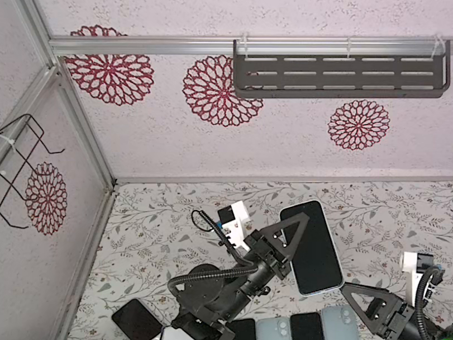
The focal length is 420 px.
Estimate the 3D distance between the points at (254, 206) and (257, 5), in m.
0.510
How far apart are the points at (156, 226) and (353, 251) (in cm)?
53.4
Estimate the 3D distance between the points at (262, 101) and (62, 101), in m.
0.494
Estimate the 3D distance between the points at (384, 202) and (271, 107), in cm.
41.4
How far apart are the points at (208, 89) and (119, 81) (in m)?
0.216
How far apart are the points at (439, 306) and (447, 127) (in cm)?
49.5
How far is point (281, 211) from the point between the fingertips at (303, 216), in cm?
3.7
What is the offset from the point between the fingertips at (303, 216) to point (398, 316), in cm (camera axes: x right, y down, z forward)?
13.5, 14.6, -7.7
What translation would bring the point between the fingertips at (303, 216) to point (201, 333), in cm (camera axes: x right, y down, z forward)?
-15.1, 17.2, -7.2
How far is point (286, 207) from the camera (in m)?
1.176
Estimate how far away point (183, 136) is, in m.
1.154
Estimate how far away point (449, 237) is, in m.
1.110
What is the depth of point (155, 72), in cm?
100.9
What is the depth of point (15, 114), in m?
0.836
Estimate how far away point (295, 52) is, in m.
0.943
